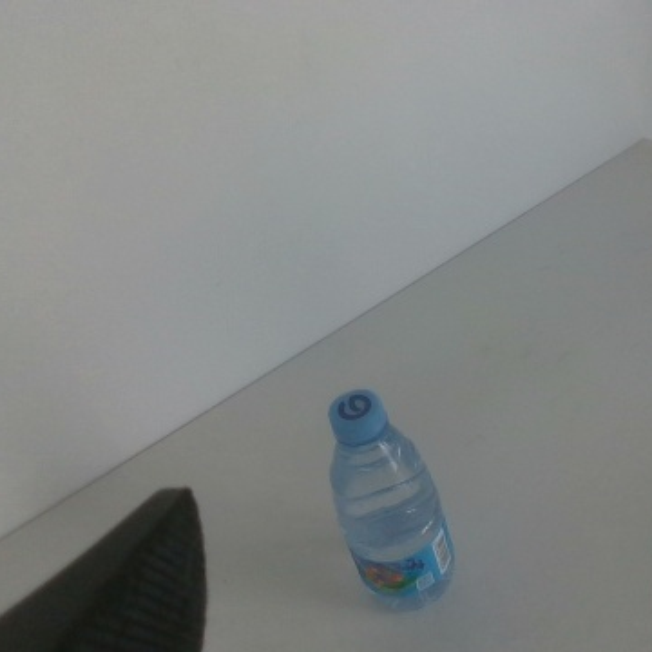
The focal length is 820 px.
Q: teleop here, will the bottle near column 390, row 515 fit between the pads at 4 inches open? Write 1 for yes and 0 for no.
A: 1
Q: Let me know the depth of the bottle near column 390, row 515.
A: 19 inches, roughly.
